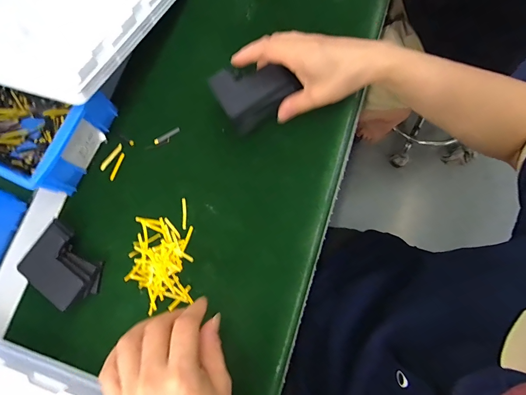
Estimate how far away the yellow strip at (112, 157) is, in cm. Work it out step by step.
Opposite edges: (121, 144), (100, 169)
True size ≈ 4.0 cm
Size in pixels = √((121 − 100)² + (169 − 144)²) = 33 px
Focal length ≈ 320 px
Depth = focal length × true size ÷ size in pixels = 320 × 4.0 ÷ 33 = 38.8 cm
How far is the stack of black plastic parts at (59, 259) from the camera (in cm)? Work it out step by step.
Opposite edges: (37, 240), (97, 293)
True size ≈ 8.7 cm
Size in pixels = √((97 − 37)² + (293 − 240)²) = 80 px
Depth = focal length × true size ÷ size in pixels = 320 × 8.7 ÷ 80 = 34.8 cm
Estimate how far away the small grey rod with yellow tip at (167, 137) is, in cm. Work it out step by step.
Opposite edges: (154, 144), (180, 130)
True size ≈ 3.6 cm
Size in pixels = √((180 − 154)² + (144 − 130)²) = 30 px
Depth = focal length × true size ÷ size in pixels = 320 × 3.6 ÷ 30 = 38.4 cm
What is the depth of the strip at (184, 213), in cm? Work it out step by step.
Opposite edges: (184, 197), (184, 230)
True size ≈ 3.7 cm
Size in pixels = 230 − 197 = 33 px
Depth = focal length × true size ÷ size in pixels = 320 × 3.7 ÷ 33 = 35.9 cm
